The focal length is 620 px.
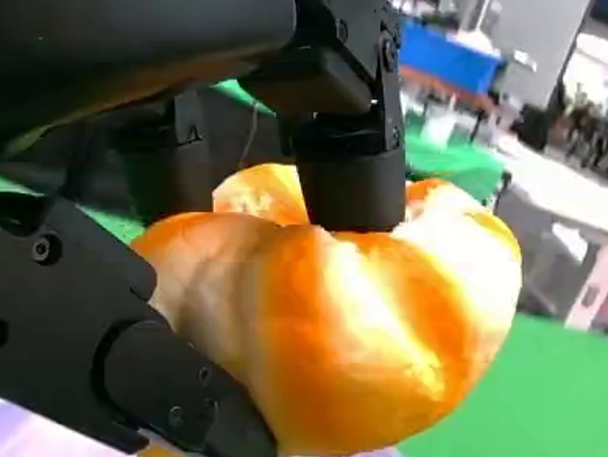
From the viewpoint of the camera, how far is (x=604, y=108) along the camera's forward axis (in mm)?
5064

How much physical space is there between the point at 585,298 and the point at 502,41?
0.64m

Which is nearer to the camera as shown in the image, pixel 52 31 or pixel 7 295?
pixel 52 31

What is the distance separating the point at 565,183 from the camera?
58.34 inches

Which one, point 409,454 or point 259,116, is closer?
point 409,454

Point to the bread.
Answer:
(331, 314)

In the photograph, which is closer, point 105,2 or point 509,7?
point 105,2

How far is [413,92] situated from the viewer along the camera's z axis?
1118 mm

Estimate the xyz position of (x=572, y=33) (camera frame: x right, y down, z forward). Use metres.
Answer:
(0.555, -0.404, 1.249)

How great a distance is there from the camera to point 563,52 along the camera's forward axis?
125.7cm

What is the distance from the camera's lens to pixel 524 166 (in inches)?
57.20

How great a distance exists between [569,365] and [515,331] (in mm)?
56

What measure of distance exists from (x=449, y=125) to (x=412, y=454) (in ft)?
2.70

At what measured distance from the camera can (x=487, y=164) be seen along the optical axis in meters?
1.05

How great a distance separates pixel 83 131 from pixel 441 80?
62.8cm

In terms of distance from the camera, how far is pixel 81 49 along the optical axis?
0.06 metres

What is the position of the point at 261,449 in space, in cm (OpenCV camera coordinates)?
(-0.8, 4.3, 12.1)

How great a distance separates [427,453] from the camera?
354 millimetres
